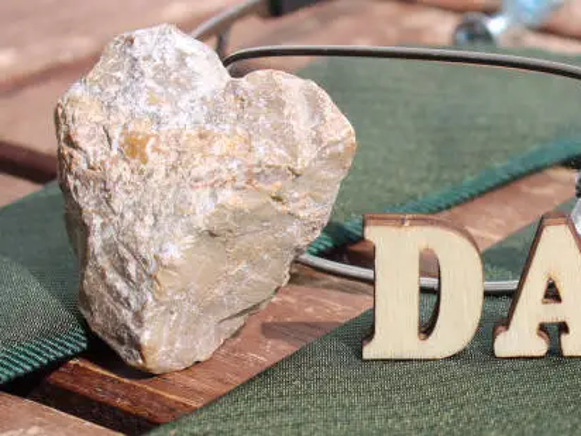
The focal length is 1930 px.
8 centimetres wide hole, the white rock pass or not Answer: Yep.
